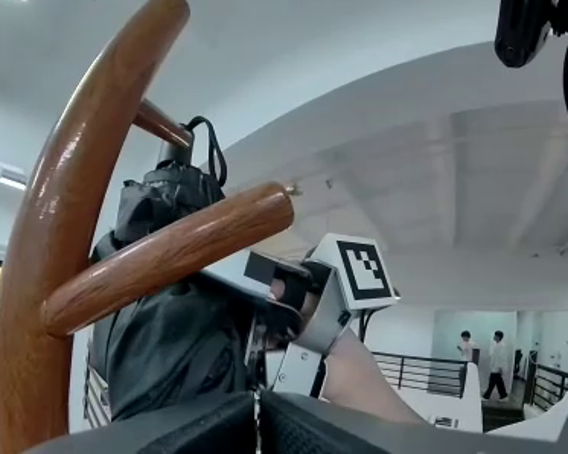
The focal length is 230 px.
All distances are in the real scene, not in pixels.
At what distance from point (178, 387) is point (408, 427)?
12.2cm

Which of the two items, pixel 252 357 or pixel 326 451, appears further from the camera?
pixel 252 357

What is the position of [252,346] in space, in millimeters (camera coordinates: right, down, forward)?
(-23, 89, 155)

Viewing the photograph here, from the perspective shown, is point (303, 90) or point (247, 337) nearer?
point (247, 337)

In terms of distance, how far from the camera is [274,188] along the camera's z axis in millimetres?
76

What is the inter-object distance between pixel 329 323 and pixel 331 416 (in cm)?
8.7

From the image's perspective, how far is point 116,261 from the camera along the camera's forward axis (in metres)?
0.061

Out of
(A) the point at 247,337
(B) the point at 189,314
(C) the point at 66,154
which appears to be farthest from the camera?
(A) the point at 247,337

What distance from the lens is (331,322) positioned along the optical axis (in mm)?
153

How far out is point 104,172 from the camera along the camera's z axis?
0.087 m

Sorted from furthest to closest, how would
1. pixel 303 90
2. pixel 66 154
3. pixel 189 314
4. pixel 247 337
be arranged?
pixel 303 90 → pixel 247 337 → pixel 189 314 → pixel 66 154

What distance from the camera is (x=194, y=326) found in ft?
0.413

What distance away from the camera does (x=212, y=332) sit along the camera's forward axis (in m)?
0.131

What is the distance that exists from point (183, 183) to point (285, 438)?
0.583ft

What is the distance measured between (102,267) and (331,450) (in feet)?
0.308

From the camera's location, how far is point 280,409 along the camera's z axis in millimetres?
76

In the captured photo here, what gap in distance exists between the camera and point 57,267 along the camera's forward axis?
2.39 inches

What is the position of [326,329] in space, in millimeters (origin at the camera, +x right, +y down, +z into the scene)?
(32, 72, 152)

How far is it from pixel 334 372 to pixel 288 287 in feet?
0.262

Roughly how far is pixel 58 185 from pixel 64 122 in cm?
3.2

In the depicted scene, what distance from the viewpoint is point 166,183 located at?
0.168m

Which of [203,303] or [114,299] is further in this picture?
[203,303]

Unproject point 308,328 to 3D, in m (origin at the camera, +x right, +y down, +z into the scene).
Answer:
(0.018, 0.069, 0.149)
